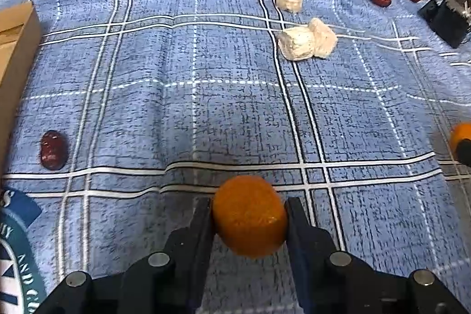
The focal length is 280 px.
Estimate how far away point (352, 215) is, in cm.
16.5
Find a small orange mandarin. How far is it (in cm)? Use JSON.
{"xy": [249, 215], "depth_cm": 9.9}
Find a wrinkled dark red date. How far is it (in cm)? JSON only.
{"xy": [54, 151], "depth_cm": 14.6}
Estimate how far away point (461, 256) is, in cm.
15.1
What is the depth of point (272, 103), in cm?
20.6
